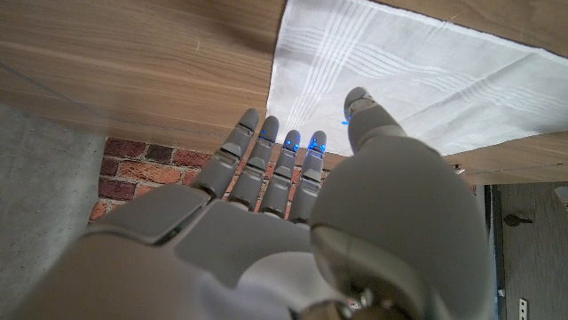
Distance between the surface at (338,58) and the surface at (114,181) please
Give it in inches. 33 inches.
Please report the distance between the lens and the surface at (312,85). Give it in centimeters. 25 centimeters.
